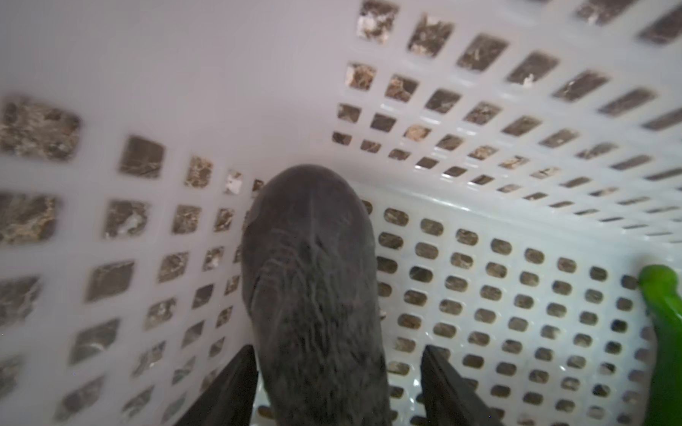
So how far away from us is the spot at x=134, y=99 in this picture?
3.8 centimeters
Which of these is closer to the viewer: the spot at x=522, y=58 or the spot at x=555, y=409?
the spot at x=522, y=58
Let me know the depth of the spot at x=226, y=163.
6.3 centimeters
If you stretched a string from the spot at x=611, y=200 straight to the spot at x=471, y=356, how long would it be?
7.4 centimeters
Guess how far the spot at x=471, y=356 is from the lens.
11.0 centimeters
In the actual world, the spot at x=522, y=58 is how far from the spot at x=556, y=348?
12.2 centimeters
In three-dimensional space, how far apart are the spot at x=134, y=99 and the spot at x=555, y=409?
17.7 centimeters
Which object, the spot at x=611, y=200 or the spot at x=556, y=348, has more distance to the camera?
the spot at x=556, y=348
